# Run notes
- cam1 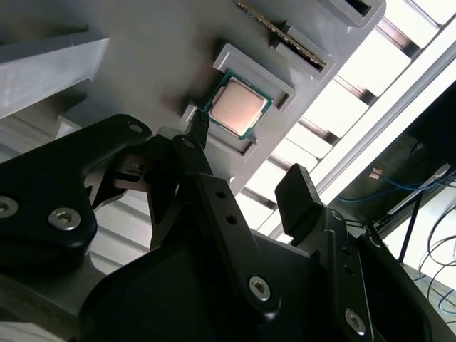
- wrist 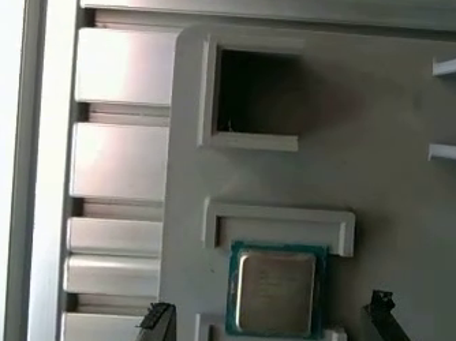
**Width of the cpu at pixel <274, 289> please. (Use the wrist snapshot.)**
3.6 cm

